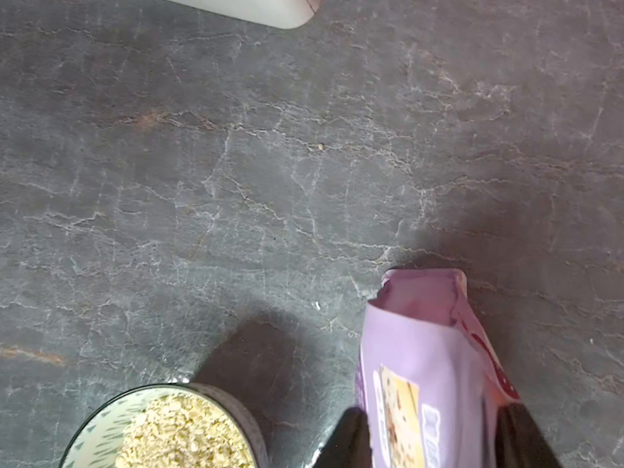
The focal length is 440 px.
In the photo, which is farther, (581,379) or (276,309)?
(276,309)

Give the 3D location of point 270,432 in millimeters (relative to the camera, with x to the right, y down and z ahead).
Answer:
(-22, 123, 328)

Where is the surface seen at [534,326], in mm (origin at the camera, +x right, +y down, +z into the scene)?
(148, 59, 273)

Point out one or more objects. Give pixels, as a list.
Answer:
- lavender pouch (420,339)

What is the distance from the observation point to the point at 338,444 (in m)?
0.086

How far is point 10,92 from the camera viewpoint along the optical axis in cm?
39.0

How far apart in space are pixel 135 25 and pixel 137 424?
0.846ft

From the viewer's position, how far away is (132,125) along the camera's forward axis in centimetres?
36.1

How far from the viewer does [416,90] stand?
0.297 m

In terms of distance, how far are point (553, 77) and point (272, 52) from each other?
0.671 ft

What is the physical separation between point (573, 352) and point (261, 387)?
21.2cm

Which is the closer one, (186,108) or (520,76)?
(520,76)

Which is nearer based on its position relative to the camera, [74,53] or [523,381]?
[523,381]

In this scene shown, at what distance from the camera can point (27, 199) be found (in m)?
0.384

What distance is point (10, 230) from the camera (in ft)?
1.272

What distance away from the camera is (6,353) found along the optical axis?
386 mm

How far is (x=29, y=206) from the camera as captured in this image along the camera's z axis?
0.384 meters

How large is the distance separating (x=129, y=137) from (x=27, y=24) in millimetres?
119
